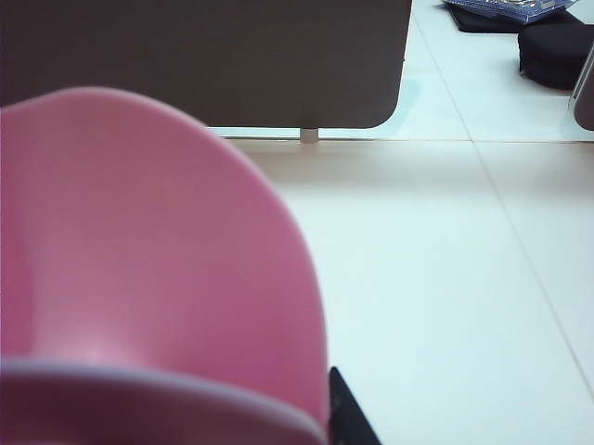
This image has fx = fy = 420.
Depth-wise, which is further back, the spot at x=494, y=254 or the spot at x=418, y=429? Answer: The spot at x=494, y=254 is further.
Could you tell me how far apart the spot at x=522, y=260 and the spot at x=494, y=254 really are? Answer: approx 24 millimeters
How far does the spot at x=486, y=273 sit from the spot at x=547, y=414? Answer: I'd say 122 millimeters.
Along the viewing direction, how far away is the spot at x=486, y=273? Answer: Close to 364 millimeters.
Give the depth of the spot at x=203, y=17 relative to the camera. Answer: It's about 431 millimeters away.
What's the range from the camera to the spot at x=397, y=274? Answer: It's about 365 millimeters away.
